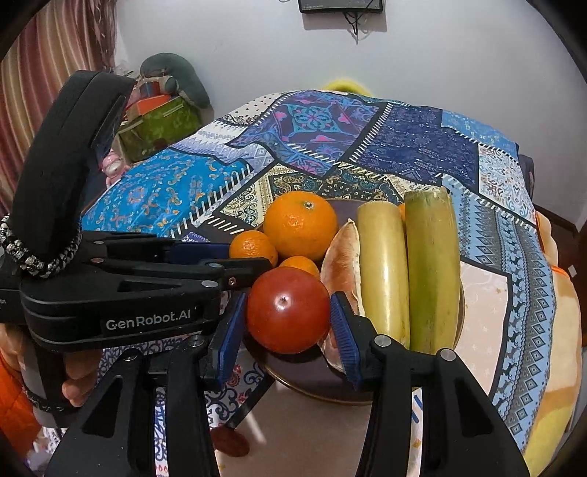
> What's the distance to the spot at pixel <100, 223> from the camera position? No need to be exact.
The photo places the spot at pixel <100, 223> at a depth of 250 mm.
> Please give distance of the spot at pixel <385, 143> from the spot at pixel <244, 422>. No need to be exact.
The direct distance between the spot at pixel <385, 143> and the spot at pixel <244, 422> works out to 407 mm.
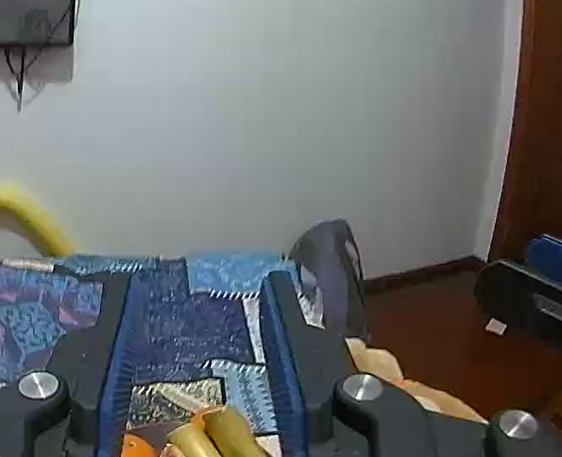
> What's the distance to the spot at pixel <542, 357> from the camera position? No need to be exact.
The photo places the spot at pixel <542, 357> at a depth of 1814 mm.
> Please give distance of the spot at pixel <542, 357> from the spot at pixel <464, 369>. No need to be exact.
The direct distance between the spot at pixel <542, 357> and the spot at pixel <464, 369> works out to 377 mm.
